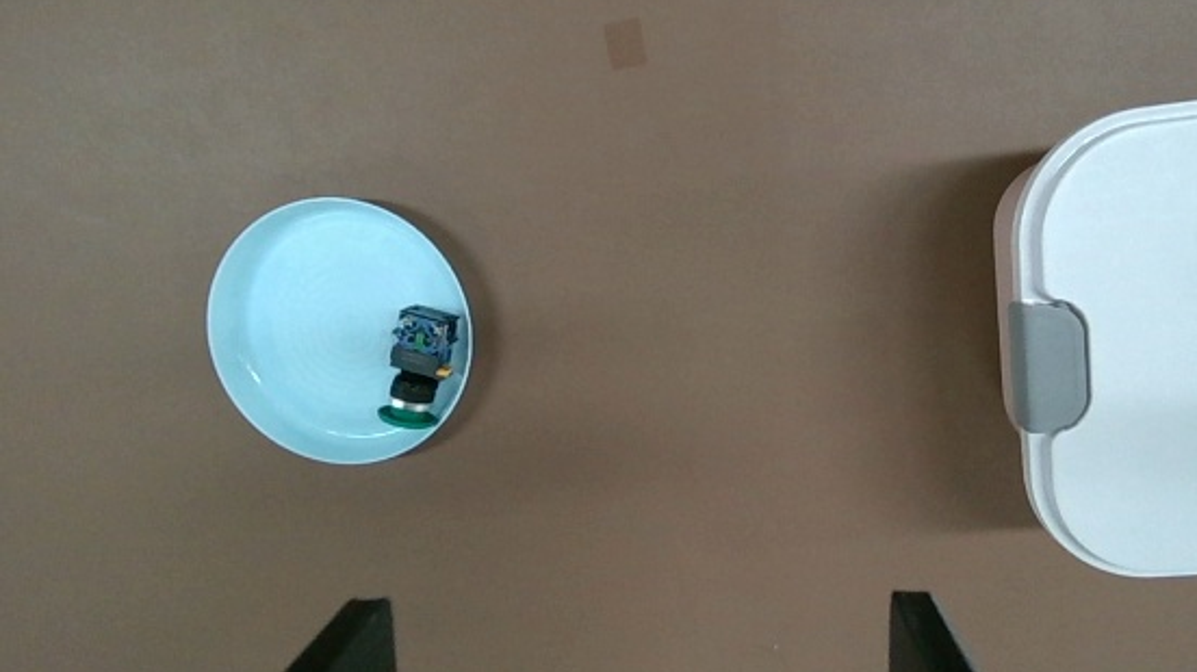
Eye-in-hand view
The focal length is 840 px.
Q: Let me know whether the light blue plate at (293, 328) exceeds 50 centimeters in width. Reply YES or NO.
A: NO
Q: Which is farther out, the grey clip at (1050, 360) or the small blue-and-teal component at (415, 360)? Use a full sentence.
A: Comparing the grey clip at (1050, 360) with the small blue-and-teal component at (415, 360), the object at greater depth is the small blue-and-teal component.
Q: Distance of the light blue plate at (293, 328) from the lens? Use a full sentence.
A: Along the camera's viewing axis, the light blue plate at (293, 328) is 59.1 centimeters out.
